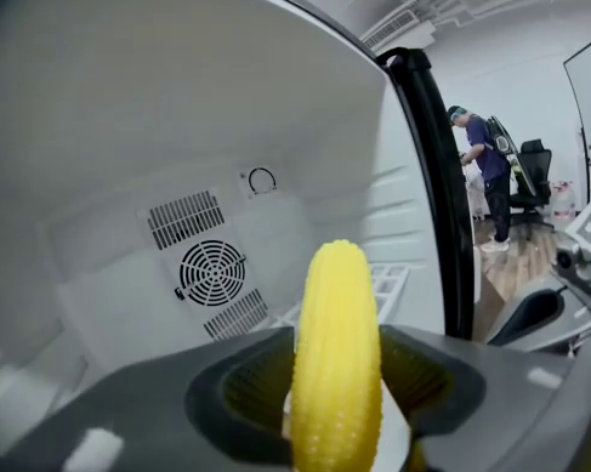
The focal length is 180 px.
Input: Taking 3 cm as the threshold, is the corn at 334,353 beyond it from the camera? (yes/no)
Output: Yes.
Input: Taking 30 cm as the threshold, is the spot at 399,161 beyond it from the camera? (yes/no)
Output: No.
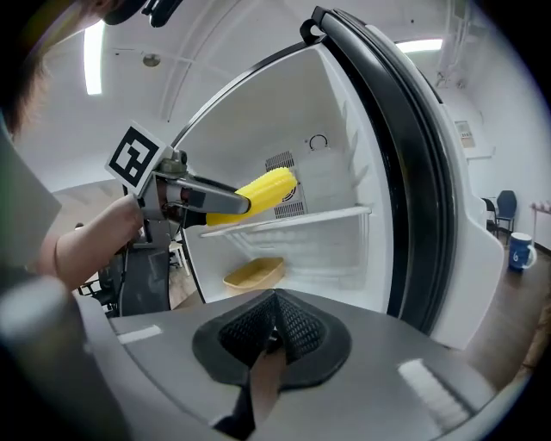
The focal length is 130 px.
Input: Taking 70 cm as the threshold, is the spot at 242,140 beyond it from the camera? (yes/no)
Output: No.
Input: Taking 7.8 cm as the threshold, is the corn at 260,194 beyond it from the camera? (yes/no)
Output: Yes.
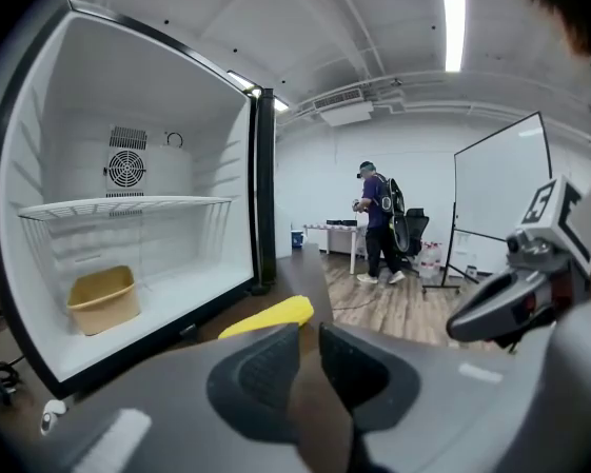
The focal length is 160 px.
Input: Taking 400 cm as the threshold, is the person at 375,222 beyond it from the camera? (yes/no)
Output: No.
Input: Taking 77 cm as the threshold, is the spot at 262,245 beyond it from the camera? (yes/no)
Output: No.
